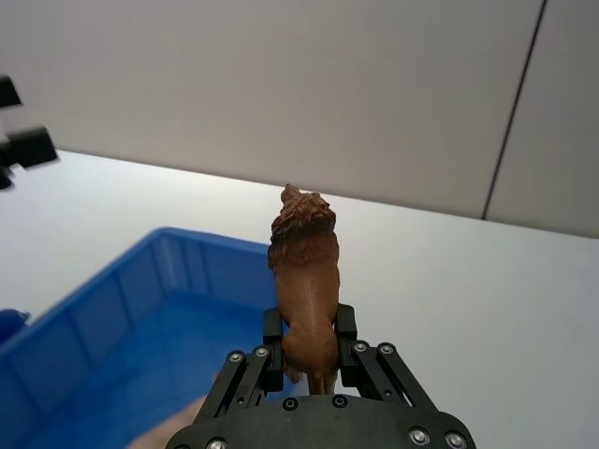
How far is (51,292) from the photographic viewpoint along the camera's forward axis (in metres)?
0.396

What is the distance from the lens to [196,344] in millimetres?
324

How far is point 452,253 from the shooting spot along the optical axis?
438 millimetres

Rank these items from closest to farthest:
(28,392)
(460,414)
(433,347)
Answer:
(28,392), (460,414), (433,347)

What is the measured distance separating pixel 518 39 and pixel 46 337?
522mm

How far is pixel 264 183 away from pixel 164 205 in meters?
0.160

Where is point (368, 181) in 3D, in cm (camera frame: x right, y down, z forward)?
(10.4, -6.4, 54.5)

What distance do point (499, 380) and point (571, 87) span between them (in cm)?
32.5

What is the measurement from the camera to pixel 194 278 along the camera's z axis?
36.7cm

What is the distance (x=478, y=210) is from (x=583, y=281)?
0.148m

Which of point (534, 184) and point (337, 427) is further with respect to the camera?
point (534, 184)

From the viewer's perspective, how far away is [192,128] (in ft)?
1.996

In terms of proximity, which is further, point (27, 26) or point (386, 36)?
point (27, 26)

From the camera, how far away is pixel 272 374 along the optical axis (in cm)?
14.4

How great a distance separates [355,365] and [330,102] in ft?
1.399

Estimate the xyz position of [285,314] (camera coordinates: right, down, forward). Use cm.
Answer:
(-0.5, 4.0, 16.2)

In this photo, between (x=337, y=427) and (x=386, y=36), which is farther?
(x=386, y=36)

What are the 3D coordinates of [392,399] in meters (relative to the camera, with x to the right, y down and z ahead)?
(0.031, 0.058, 0.122)

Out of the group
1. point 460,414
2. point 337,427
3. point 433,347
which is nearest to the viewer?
point 337,427

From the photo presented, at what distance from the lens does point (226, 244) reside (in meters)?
0.331

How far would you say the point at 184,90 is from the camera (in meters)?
0.578

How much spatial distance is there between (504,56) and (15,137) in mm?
461

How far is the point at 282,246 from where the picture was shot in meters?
0.169
